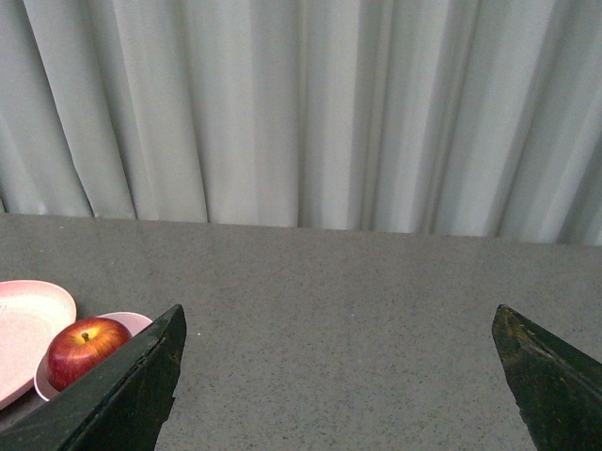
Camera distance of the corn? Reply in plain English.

I can't spot any corn.

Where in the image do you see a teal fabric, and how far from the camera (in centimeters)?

No teal fabric in view, so I can't say.

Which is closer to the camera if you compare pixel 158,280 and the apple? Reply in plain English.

The apple sits closer.

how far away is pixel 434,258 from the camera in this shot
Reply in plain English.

That's 63.3 centimetres.

